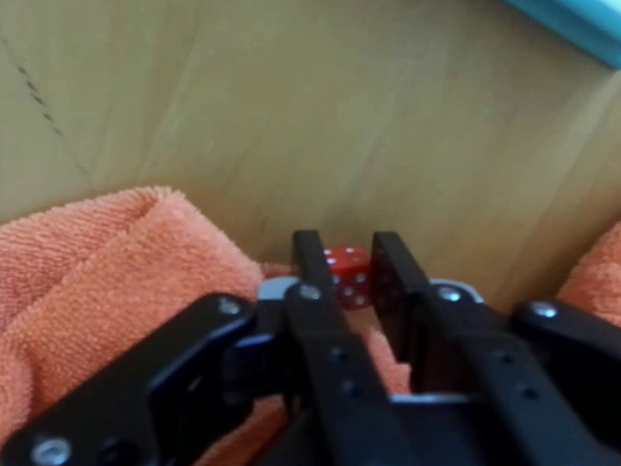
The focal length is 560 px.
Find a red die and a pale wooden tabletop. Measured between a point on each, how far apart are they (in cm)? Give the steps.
Red die: at (350, 279), depth ≈ 16.5 cm
Pale wooden tabletop: at (208, 101), depth ≈ 16.4 cm
Difference in the image plane ≈ 6.6 cm
Depth difference = 16.5 - 16.4 = 0.1 cm
Distance = √(difference in the image plane² + depth difference²) = √(6.6² + 0.1²) = 6.6 cm
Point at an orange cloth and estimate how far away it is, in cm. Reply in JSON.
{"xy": [115, 279], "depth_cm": 16.1}
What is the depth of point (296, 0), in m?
0.16
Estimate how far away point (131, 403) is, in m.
0.09
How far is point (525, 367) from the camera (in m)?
0.10
